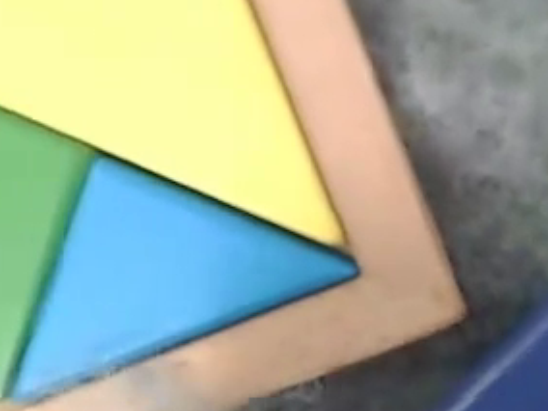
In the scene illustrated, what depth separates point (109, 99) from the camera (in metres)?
0.108

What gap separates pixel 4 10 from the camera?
10.9 cm

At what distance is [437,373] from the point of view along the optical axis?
0.115 metres

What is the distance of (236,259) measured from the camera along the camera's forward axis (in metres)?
0.108

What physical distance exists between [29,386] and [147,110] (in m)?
0.040

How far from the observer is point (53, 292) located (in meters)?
0.113

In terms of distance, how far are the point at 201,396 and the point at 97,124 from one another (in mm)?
36

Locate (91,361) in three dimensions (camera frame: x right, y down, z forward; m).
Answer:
(-0.024, 0.020, 0.114)

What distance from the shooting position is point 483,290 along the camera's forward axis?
0.112 m

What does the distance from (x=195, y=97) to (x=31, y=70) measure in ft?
0.066

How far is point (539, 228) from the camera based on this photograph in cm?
11.0

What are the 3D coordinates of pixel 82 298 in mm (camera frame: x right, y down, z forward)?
(-24, 12, 113)

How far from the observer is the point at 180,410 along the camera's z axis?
113 mm

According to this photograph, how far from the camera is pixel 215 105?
0.106 m

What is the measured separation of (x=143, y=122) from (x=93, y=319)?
26mm

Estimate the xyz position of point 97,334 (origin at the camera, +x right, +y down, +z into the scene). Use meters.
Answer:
(-0.023, 0.017, 0.113)

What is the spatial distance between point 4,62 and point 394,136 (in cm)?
4.8

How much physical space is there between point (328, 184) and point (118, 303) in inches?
1.22
